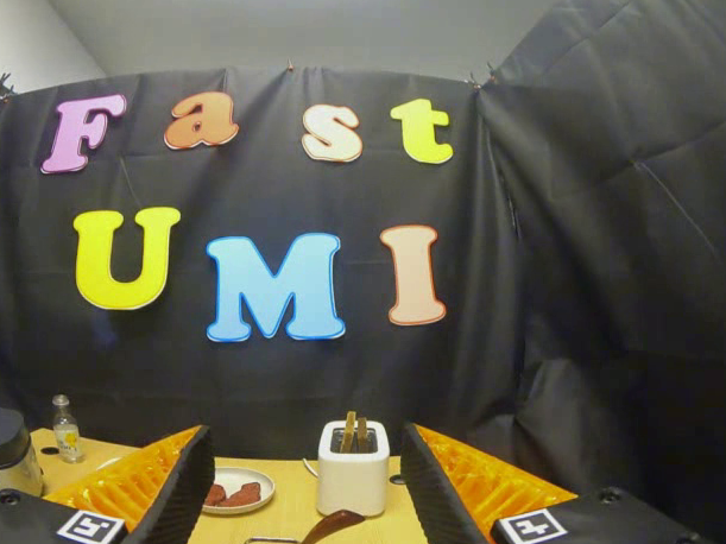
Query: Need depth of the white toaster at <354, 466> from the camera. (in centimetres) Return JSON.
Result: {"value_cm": 54.8}
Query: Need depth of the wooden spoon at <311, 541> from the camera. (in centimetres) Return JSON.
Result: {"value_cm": 30.0}
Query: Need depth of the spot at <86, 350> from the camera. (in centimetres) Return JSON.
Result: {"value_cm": 82.3}
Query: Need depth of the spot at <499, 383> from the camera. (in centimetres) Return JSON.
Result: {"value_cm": 98.1}
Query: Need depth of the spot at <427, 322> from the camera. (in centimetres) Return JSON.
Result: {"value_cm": 101.9}
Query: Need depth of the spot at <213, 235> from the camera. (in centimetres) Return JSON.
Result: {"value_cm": 97.1}
